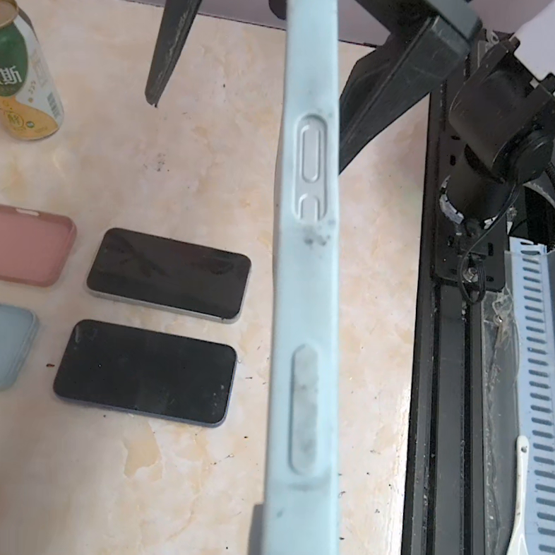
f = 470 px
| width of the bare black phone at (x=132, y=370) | 6.9 cm |
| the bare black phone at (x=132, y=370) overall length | 14.7 cm |
